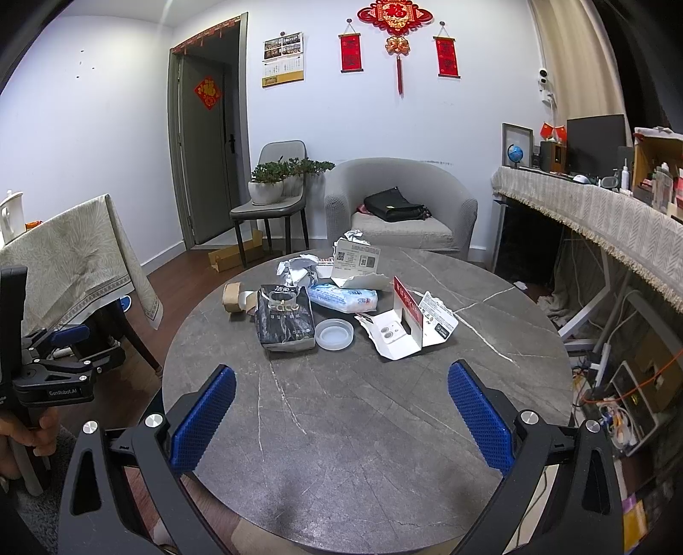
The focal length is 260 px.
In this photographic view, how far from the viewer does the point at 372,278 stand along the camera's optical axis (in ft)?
1.066

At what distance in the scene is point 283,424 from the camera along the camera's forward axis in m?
0.181

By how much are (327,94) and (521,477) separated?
1.893 meters

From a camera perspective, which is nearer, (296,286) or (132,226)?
(296,286)

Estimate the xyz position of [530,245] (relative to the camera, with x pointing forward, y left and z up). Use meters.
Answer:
(1.292, -1.171, 0.259)

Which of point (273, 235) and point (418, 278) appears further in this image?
point (273, 235)

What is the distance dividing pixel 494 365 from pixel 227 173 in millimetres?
3036

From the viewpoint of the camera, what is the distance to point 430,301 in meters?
0.289

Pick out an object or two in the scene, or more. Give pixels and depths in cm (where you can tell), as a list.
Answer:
- calendar [283, 59]
- grey armchair [401, 205]: 132.2 cm
- chair [267, 211]: 136.4 cm
- grey door [207, 170]: 223.3 cm

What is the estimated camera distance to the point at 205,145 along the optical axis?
209.8 cm

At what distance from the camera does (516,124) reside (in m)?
1.181

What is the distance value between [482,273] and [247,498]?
43.3cm

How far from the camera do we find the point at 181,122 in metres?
1.721

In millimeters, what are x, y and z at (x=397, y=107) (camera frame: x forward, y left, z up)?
(1350, -357, 1140)

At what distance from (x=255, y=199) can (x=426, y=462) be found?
5.259 feet

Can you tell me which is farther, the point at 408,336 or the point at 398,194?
the point at 398,194

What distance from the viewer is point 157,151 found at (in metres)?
1.629

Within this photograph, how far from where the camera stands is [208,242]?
7.850ft
